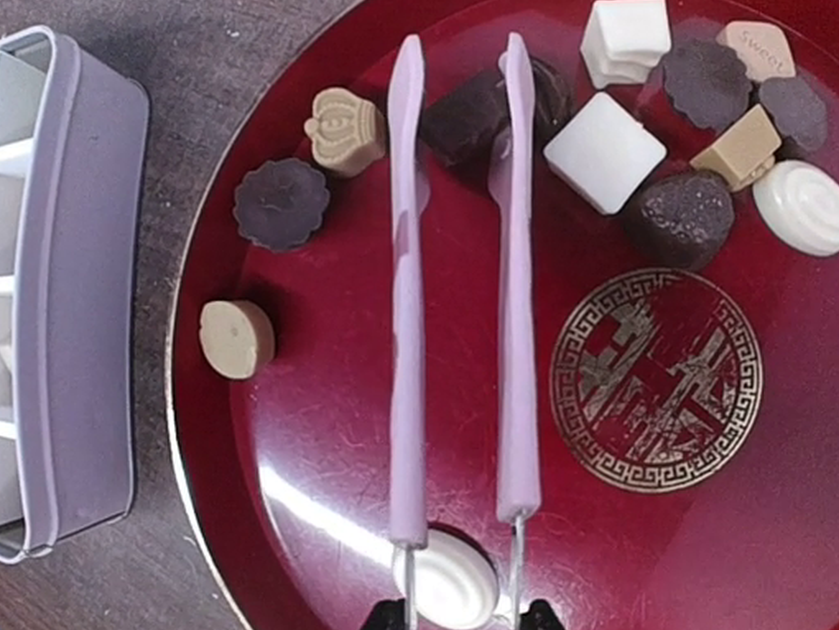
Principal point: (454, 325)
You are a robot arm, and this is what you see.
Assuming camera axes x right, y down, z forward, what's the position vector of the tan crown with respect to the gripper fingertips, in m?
(-0.035, -0.113, 0.068)
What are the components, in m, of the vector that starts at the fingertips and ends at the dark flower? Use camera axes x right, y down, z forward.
(-0.052, -0.091, 0.066)
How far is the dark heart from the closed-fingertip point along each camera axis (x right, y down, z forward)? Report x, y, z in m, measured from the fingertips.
(0.062, -0.084, 0.057)
